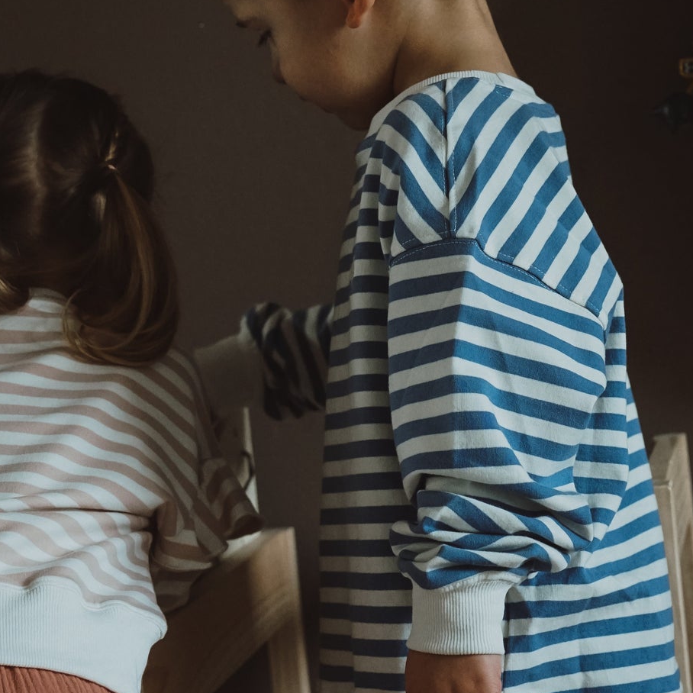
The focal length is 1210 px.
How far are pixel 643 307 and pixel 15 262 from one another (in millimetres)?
705

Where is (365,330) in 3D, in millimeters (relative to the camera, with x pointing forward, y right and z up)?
(796, 12, 11)

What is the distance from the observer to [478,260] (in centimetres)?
72

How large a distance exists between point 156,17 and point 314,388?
1.95 feet

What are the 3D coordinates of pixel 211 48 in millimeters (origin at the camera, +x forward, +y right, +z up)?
(1398, -158, 348)

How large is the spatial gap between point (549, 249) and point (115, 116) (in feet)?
1.22

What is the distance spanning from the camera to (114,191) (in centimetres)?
91

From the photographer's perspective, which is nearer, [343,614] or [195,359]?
[343,614]

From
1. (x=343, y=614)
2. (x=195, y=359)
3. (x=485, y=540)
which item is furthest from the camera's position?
(x=195, y=359)

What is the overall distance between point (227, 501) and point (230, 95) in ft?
2.09

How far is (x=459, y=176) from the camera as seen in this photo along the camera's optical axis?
0.75 metres

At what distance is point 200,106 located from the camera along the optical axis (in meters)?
1.40

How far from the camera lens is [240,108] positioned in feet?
4.58

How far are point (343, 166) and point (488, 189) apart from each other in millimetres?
656

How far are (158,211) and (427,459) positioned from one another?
0.80m

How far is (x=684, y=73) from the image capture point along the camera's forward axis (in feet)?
3.93

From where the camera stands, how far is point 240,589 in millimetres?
1037

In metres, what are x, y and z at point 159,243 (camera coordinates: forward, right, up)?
(0.93, -0.14, 0.08)

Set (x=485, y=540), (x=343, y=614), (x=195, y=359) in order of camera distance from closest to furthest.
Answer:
1. (x=485, y=540)
2. (x=343, y=614)
3. (x=195, y=359)

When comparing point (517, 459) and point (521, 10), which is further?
point (521, 10)

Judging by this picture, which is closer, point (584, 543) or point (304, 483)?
point (584, 543)

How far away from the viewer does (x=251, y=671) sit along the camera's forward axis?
4.93 feet

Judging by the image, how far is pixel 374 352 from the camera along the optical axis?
796 mm
